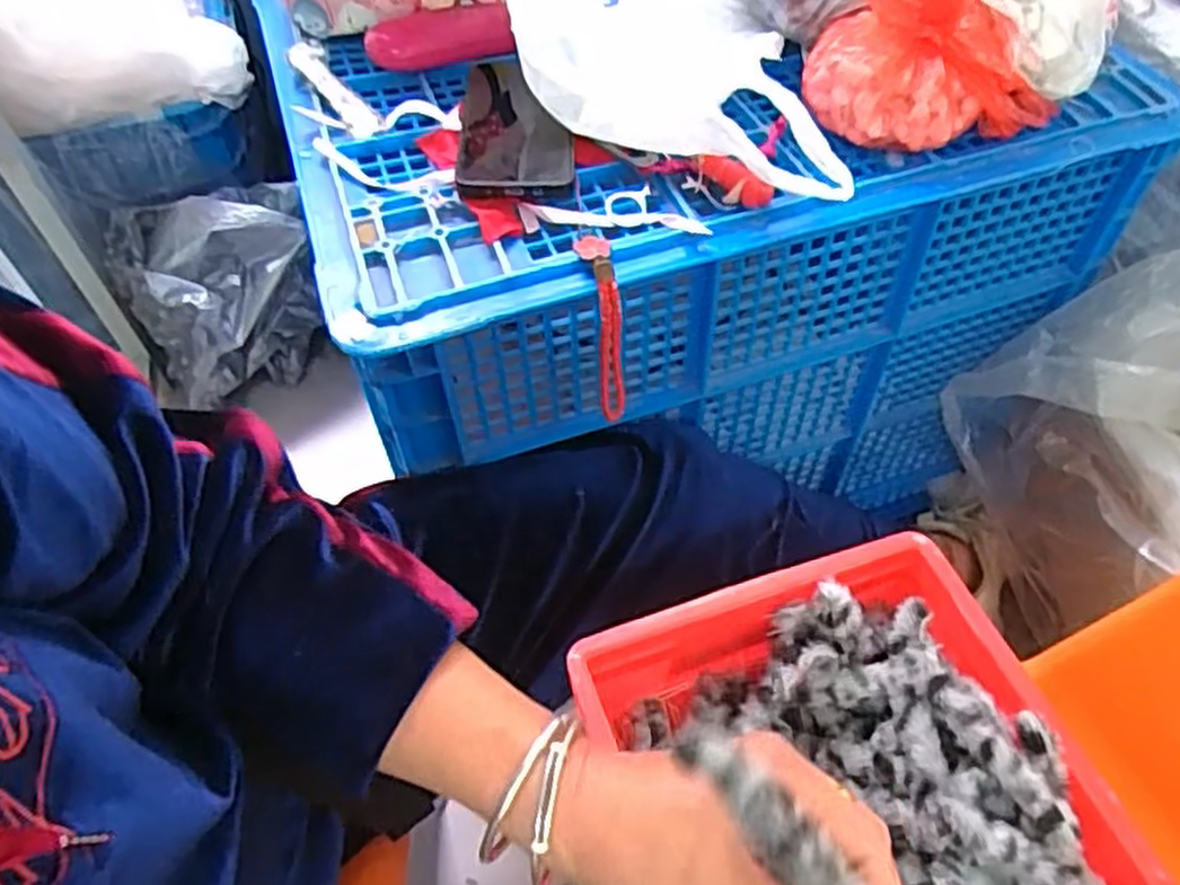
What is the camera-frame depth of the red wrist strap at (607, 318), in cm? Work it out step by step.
Edge pixels: (590, 234), (620, 419)
Real span across the line of sight: about 12.6 cm
Span in pixels = sqrt((620 - 590)^2 + (419 - 234)^2) = 187 px
Focal length: about 840 px
Depth = focal length * real span / span in pixels = 840 * 12.6 / 187 = 56.6 cm
